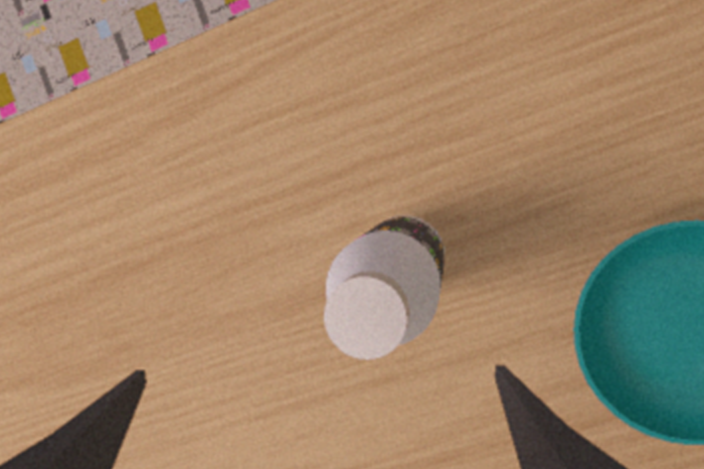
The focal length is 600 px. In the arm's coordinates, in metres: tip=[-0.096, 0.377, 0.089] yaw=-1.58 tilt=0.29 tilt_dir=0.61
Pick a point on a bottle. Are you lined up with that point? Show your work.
Bottle: pixel (376, 299)
Where the gripper would land: (356, 320)
Error right in the image ≈ 0.007 m
Error up in the image ≈ 0.008 m
Image right, in the arm's axes = (cos(yaw), sin(yaw)) = (cos(-1.58), sin(-1.58)) = (-0.009, -1.000)
Image up, in the arm's axes = (-sin(yaw), cos(yaw)) = (1.000, -0.009)
Move = error right × image right + error up × image up = 0.007 × (-0.009, -1.000) + 0.008 × (1.000, -0.009) = (0.008, -0.007) m
New position = tip + move = (-0.096, 0.377) + (0.008, -0.007) = (-0.088, 0.370) m
Length of the move = √(0.008² + (-0.007)²) = 0.011 m
Lined up (within 0.02 m)? 0.011 < 0.02, so yes
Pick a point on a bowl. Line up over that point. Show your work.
Bowl: pixel (697, 332)
Where the gripper would land: (356, 320)
Error right in the image ≈ 0.170 m
Error up in the image ≈ -0.042 m
Image right, in the arm's axes = (cos(yaw), sin(yaw)) = (cos(-1.58), sin(-1.58)) = (-0.009, -1.000)
Image up, in the arm's axes = (-sin(yaw), cos(yaw)) = (1.000, -0.009)
Move = error right × image right + error up × image up = 0.170 × (-0.009, -1.000) + (-0.042) × (1.000, -0.009) = (-0.044, -0.170) m
New position = tip + move = (-0.096, 0.377) + (-0.044, -0.170) = (-0.140, 0.207) m
Length of the move = √((-0.044)² + (-0.170)²) = 0.176 m
Already lined up (within 0.02 m)? 0.176 ≥ 0.02, so no
